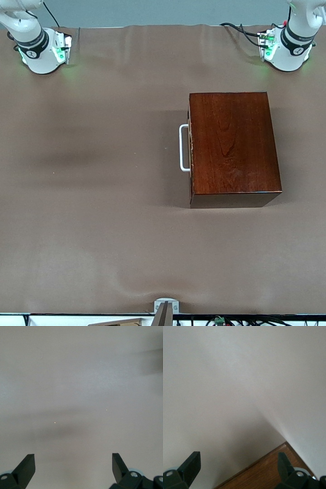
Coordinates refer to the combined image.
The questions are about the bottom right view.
lateral and vertical end effector move to the box at (270, 472) (cm):
right by 7.6, down by 14.1
gripper approach offset of the box at (270, 472) (cm):
20.5
